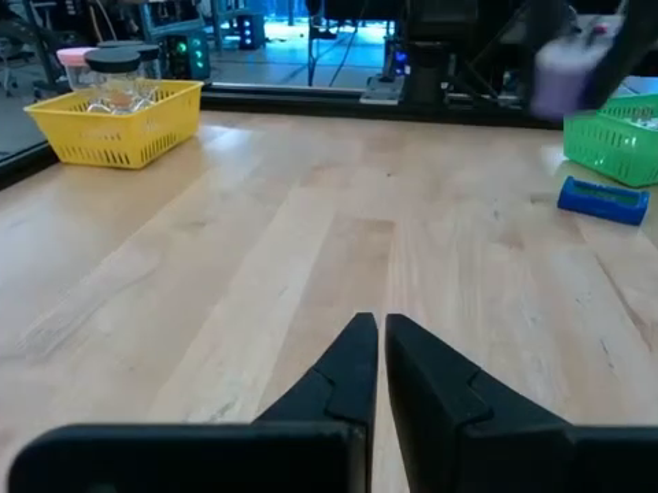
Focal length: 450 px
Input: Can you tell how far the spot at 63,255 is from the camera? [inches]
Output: About 12.0 in.
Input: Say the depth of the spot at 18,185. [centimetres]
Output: About 40.7 cm.
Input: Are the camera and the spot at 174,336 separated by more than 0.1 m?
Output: Yes.
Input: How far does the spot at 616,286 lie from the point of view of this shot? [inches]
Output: About 10.6 in.
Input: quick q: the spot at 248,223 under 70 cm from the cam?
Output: Yes.
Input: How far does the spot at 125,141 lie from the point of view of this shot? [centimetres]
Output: About 41.7 cm.
